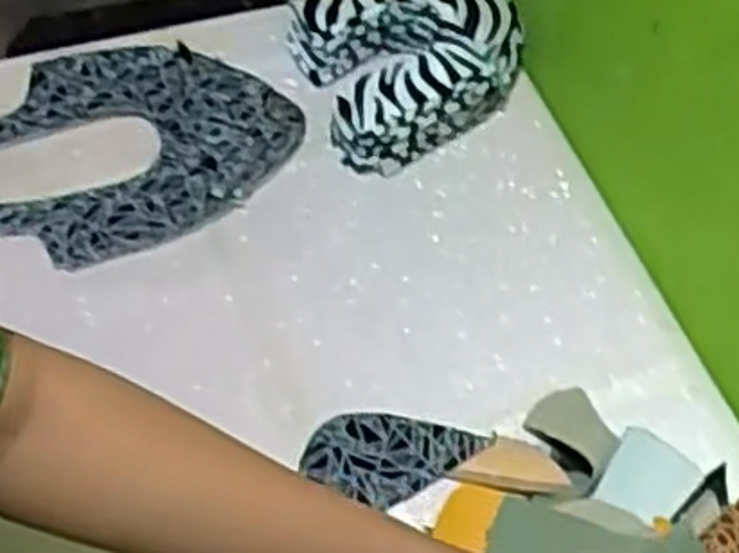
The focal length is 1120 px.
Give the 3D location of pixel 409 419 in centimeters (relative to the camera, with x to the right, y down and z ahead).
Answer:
(2.6, 9.1, 72.6)

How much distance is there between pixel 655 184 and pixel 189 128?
34.7 cm

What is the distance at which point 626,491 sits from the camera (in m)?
0.684

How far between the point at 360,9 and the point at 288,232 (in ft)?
0.631

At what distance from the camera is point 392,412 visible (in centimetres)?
73.2

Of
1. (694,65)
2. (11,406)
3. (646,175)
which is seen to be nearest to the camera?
(11,406)

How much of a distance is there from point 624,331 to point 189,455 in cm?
40.7

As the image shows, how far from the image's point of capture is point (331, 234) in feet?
2.684

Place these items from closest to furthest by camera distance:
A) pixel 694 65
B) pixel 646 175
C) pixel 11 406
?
pixel 11 406
pixel 694 65
pixel 646 175

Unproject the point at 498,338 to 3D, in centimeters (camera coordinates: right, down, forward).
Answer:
(8.9, 4.2, 77.5)

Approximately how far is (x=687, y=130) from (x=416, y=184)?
20.4 centimetres

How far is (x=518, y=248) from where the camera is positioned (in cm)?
82.0

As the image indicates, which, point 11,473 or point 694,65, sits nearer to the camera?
point 11,473

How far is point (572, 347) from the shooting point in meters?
0.772

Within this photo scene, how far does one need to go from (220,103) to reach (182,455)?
43.5 cm

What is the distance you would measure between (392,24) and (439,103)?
0.085 metres

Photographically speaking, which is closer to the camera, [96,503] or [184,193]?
[96,503]

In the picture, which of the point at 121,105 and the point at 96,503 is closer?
the point at 96,503

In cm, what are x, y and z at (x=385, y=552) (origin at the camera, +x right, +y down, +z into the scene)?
(0.7, 11.7, 48.9)

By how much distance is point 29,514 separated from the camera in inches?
17.94

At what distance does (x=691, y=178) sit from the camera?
77.7 centimetres

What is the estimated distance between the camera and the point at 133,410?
461 mm

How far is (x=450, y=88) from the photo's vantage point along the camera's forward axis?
2.735 ft
